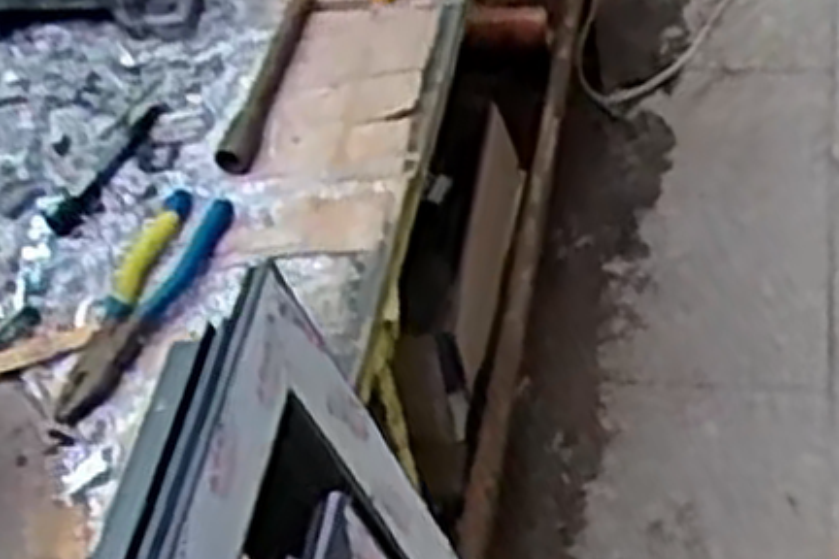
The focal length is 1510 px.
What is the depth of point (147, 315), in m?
0.991
